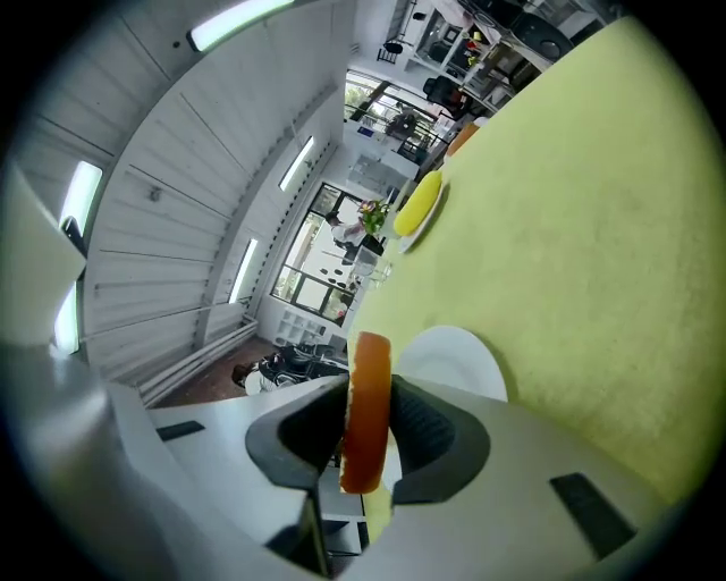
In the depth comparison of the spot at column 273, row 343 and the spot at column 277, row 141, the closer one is the spot at column 277, row 141.
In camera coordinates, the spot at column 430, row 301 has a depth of 0.22 m.
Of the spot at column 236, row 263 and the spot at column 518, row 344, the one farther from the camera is the spot at column 236, row 263.
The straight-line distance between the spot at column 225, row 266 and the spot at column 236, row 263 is 0.65 m.
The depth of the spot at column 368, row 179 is 3.81 m.
